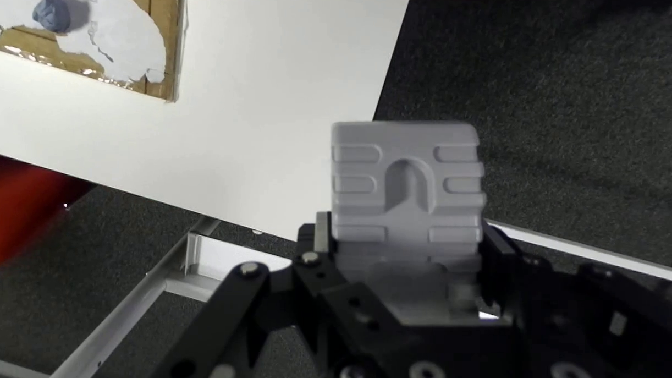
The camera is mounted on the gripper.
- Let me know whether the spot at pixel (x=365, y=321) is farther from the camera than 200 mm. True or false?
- False.
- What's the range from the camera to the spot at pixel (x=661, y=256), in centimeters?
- The spot at pixel (x=661, y=256) sits about 127.0 cm away.
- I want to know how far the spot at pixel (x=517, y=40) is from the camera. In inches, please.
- 42.9 in from the camera.
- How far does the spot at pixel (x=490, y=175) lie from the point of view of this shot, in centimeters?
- The spot at pixel (x=490, y=175) sits about 125.2 cm away.
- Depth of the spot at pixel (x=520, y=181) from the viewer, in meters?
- Estimated at 1.245 m.
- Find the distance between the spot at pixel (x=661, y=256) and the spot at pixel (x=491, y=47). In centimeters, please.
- The distance is about 85.7 cm.
